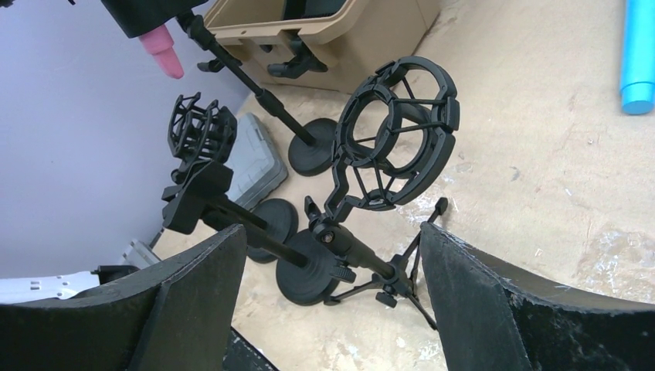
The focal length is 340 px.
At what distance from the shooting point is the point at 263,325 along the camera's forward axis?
1.557 ft

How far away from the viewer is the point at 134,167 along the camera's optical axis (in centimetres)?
72.1

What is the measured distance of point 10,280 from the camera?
401 mm

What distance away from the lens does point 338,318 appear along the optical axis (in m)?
0.417

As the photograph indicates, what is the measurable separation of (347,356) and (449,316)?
32.1 centimetres

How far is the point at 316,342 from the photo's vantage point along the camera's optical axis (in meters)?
0.419

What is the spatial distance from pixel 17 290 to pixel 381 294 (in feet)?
1.406

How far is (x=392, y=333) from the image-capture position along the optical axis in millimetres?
374

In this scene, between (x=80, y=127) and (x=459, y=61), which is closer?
(x=459, y=61)

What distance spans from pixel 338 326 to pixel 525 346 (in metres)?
0.371

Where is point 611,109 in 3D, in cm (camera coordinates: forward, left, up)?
(35.9, -30.1, 8.8)

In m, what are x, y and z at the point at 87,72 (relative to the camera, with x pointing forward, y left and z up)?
(0.625, 0.464, 0.222)

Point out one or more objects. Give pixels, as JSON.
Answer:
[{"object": "slanted stand pole", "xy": [256, 86]}]

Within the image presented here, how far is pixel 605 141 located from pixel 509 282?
0.370 m

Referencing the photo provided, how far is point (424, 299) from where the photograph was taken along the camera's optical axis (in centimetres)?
37.3

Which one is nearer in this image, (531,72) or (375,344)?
(375,344)

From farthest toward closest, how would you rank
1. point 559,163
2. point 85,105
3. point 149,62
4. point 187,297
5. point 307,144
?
point 149,62, point 85,105, point 307,144, point 559,163, point 187,297

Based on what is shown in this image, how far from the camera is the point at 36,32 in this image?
56.4 centimetres
